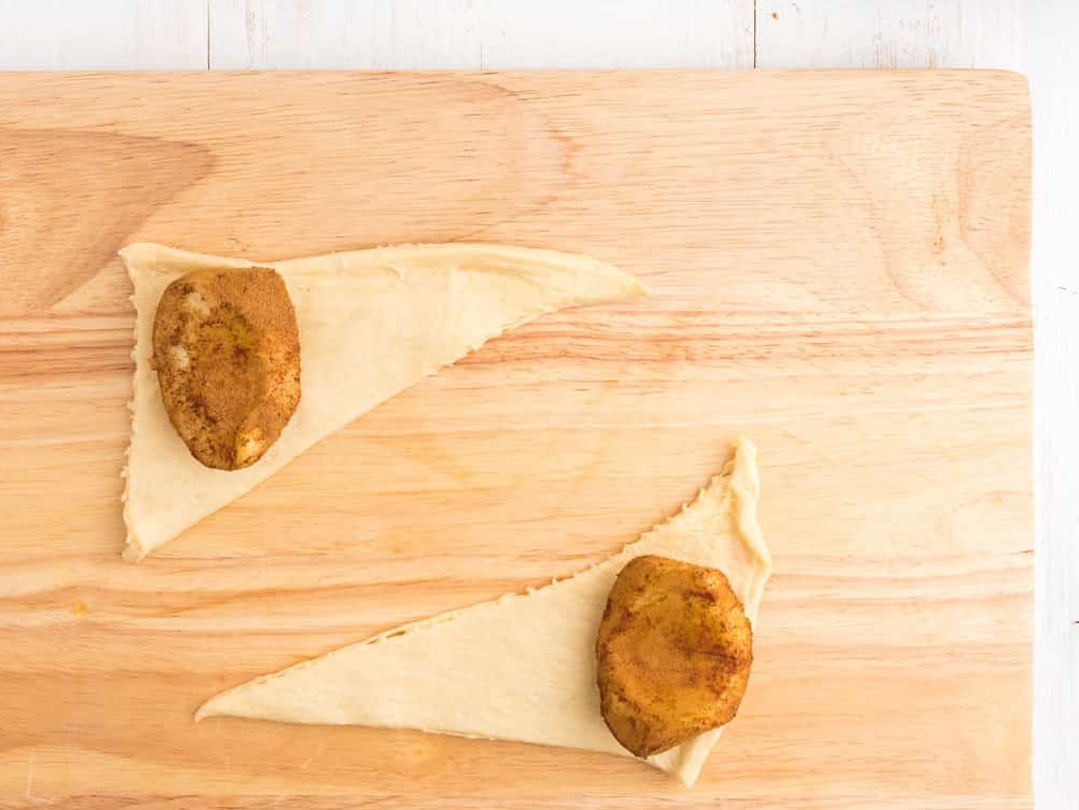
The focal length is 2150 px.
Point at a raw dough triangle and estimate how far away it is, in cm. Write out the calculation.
Position in the image: (520, 648)
Edge pixels: (201, 716), (766, 559)
Size in pixels = sqrt((766 - 201)^2 + (716 - 559)^2) = 586 px
Physical size: about 16.9 cm
Distance from the camera = focal length * physical size / size in pixels = 2150 * 16.9 / 586 = 62.0 cm
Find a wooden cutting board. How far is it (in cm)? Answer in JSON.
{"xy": [432, 514], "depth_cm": 62.4}
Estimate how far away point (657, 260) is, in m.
0.62
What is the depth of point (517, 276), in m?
0.62
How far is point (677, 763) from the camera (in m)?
0.62
